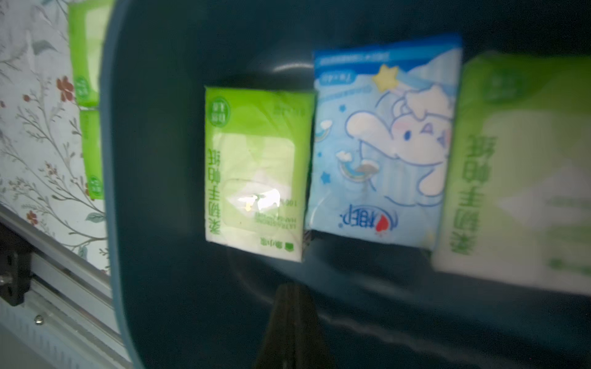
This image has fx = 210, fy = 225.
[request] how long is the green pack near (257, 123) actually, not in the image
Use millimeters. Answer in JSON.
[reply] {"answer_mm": 67}
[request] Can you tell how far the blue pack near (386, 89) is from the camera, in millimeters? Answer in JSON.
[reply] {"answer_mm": 75}
